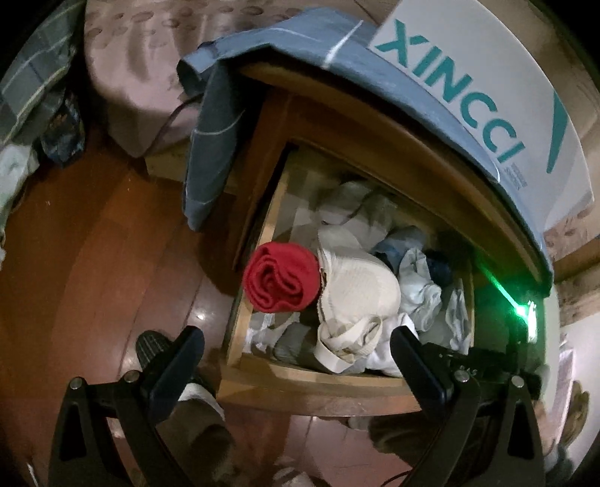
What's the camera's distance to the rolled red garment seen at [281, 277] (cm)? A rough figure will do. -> 16 cm
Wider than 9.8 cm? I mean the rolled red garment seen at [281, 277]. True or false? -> false
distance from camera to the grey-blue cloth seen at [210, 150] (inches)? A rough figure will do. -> 7 in
